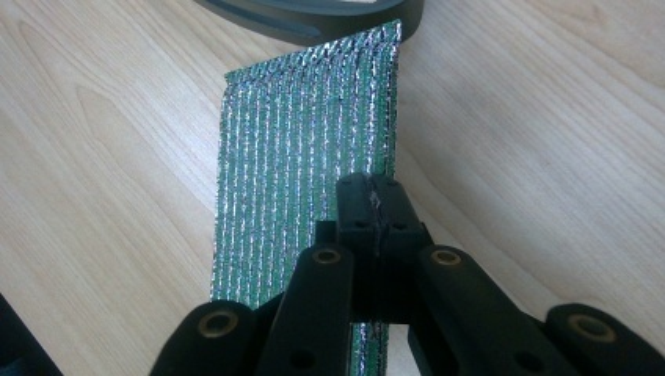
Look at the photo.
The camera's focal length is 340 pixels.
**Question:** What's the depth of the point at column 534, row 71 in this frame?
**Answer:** ~17 centimeters.

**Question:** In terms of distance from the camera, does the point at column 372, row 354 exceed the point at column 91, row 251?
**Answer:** Nope.

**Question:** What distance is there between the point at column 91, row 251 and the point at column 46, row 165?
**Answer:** ~6 centimeters.

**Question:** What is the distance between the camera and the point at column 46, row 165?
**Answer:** ~21 centimeters.

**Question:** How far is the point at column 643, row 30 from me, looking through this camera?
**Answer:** ~16 centimeters.

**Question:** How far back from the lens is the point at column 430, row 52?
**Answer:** ~18 centimeters.

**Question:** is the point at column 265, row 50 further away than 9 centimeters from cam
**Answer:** Yep.

